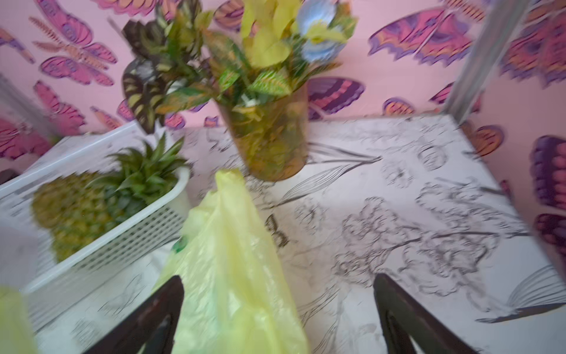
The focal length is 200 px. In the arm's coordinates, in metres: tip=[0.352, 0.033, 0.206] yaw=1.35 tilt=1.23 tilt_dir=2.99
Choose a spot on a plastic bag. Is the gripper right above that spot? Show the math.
Plastic bag: pixel (238, 310)
Going straight down, the gripper lands at: (307, 340)
Offset right in the image ≈ -0.068 m
Offset up in the image ≈ 0.018 m
Image right, in the arm's axes = (cos(yaw), sin(yaw)) = (cos(1.35), sin(1.35)) = (0.219, 0.976)
Image up, in the arm's axes = (-sin(yaw), cos(yaw)) = (-0.976, 0.219)
Move = offset right × image right + offset up × image up = -0.068 × (0.219, 0.976) + 0.018 × (-0.976, 0.219) = (-0.032, -0.062) m
Target = tip + move = (0.352, 0.033) + (-0.032, -0.062) = (0.320, -0.029) m
Length of the move = √((-0.032)² + (-0.062)²) = 0.070 m
Lined up (within 0.02 m)? 0.070 ≥ 0.02, so no
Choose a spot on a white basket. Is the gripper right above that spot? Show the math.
White basket: pixel (59, 278)
Going straight down, the gripper lands at: (307, 340)
Offset right in the image ≈ -0.309 m
Offset up in the image ≈ 0.052 m
Image right, in the arm's axes = (cos(yaw), sin(yaw)) = (cos(1.35), sin(1.35)) = (0.219, 0.976)
Image up, in the arm's axes = (-sin(yaw), cos(yaw)) = (-0.976, 0.219)
Move = offset right × image right + offset up × image up = -0.309 × (0.219, 0.976) + 0.052 × (-0.976, 0.219) = (-0.118, -0.290) m
Target = tip + move = (0.352, 0.033) + (-0.118, -0.290) = (0.234, -0.257) m
Length of the move = √((-0.118)² + (-0.290)²) = 0.313 m
Lined up (within 0.02 m)? 0.313 ≥ 0.02, so no
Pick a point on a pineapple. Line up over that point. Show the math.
Pineapple: pixel (81, 204)
Going straight down, the gripper lands at: (307, 340)
Offset right in the image ≈ -0.296 m
Offset up in the image ≈ 0.129 m
Image right, in the arm's axes = (cos(yaw), sin(yaw)) = (cos(1.35), sin(1.35)) = (0.219, 0.976)
Image up, in the arm's axes = (-sin(yaw), cos(yaw)) = (-0.976, 0.219)
Move = offset right × image right + offset up × image up = -0.296 × (0.219, 0.976) + 0.129 × (-0.976, 0.219) = (-0.191, -0.261) m
Target = tip + move = (0.352, 0.033) + (-0.191, -0.261) = (0.161, -0.228) m
Length of the move = √((-0.191)² + (-0.261)²) = 0.323 m
Lined up to begin with (within 0.02 m)? 0.323 ≥ 0.02, so no
